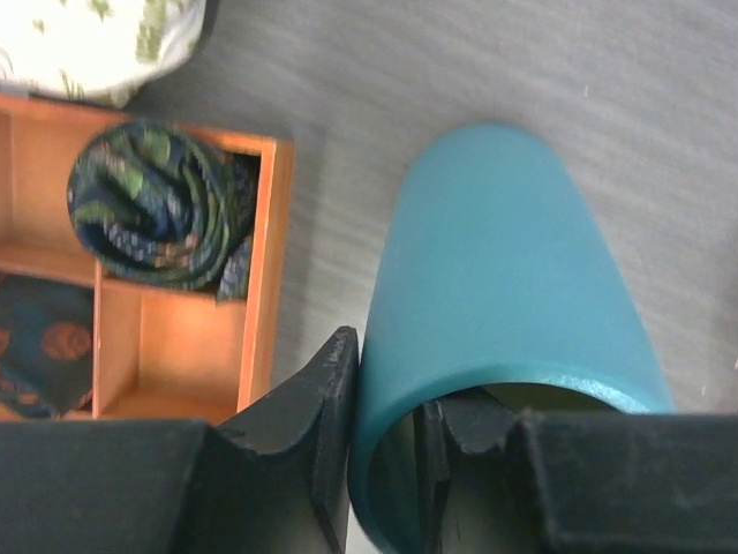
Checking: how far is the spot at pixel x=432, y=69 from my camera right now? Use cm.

about 28.2 centimeters

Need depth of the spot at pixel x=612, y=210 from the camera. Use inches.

about 11.5 inches

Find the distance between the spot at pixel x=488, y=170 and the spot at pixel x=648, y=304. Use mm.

about 181 millimeters

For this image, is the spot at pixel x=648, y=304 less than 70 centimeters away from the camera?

yes

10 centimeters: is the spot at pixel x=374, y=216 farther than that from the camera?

yes

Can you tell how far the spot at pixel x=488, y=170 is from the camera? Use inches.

about 7.5 inches

